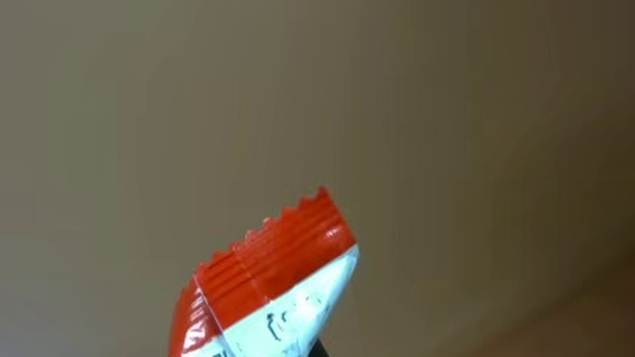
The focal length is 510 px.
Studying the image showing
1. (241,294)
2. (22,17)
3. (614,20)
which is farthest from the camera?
(614,20)

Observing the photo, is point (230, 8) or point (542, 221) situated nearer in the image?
point (230, 8)

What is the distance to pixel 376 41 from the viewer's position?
323 millimetres

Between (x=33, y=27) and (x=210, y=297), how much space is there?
226 mm

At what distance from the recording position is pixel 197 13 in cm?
27.0

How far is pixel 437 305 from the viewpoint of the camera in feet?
1.487

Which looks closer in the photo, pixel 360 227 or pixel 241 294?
pixel 241 294

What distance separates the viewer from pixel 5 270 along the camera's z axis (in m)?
0.285

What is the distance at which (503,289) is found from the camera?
0.482 metres

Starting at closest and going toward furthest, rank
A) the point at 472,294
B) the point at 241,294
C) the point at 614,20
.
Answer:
1. the point at 241,294
2. the point at 614,20
3. the point at 472,294

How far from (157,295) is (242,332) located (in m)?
0.284

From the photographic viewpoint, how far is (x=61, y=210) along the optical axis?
0.284 m

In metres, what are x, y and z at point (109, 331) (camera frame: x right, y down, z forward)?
(-0.140, 0.103, 0.332)

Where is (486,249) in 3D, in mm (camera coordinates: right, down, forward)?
(146, 61, 450)

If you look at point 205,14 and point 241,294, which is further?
point 205,14

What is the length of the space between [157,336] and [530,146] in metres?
0.323

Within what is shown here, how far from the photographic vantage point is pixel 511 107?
1.294 feet

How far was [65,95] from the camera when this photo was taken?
0.259 m

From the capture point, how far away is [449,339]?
1.573 ft

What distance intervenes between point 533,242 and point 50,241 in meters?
0.399

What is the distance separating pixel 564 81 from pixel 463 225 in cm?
13.8

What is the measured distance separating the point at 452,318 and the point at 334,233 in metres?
0.420

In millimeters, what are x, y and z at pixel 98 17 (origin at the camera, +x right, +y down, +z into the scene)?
(-114, -84, 250)
